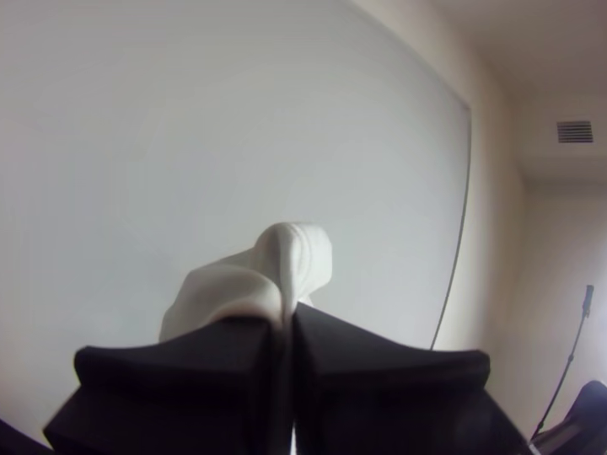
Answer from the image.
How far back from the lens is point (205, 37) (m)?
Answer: 0.46
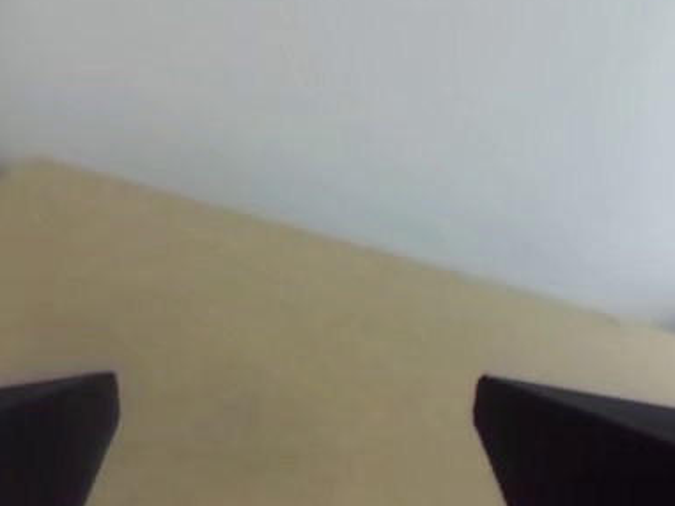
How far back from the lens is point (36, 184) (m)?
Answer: 0.46
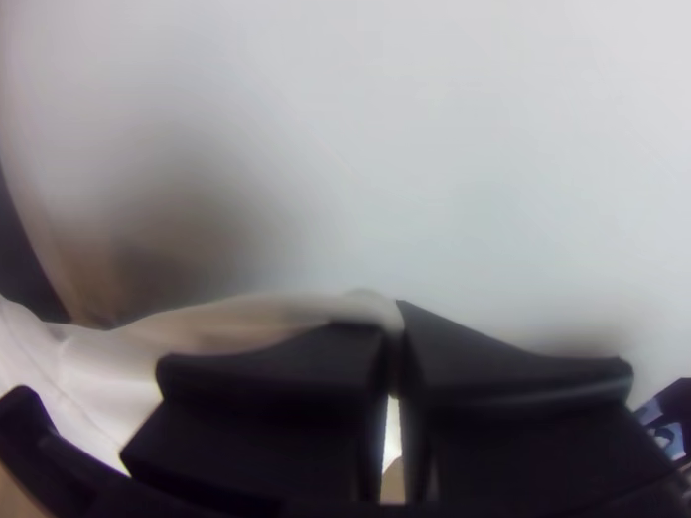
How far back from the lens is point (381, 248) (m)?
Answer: 0.26
